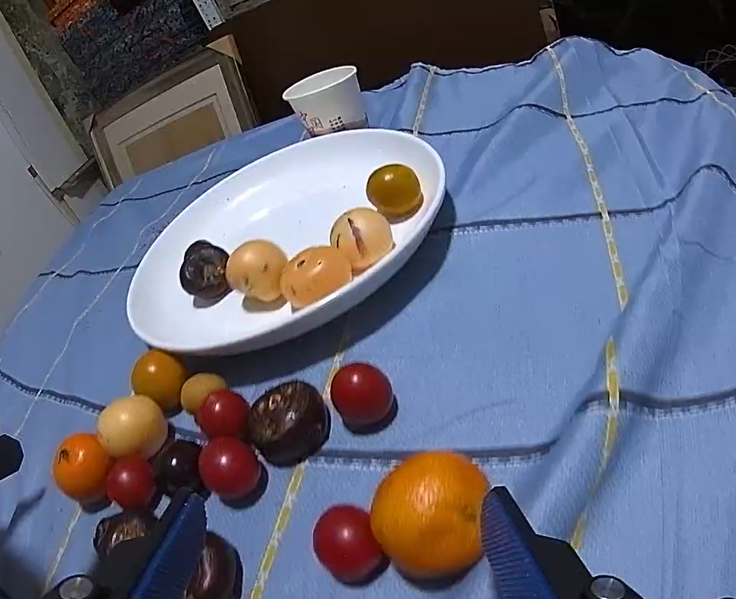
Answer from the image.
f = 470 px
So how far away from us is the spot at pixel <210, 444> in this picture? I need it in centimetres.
21.0 cm.
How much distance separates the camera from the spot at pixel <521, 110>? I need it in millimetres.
387 mm.
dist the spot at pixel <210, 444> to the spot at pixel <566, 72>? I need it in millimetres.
466 mm.
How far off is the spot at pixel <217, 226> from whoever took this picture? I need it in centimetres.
41.6 cm.
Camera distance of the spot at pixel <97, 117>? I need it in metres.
1.363 m.
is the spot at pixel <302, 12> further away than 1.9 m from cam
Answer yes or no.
No.
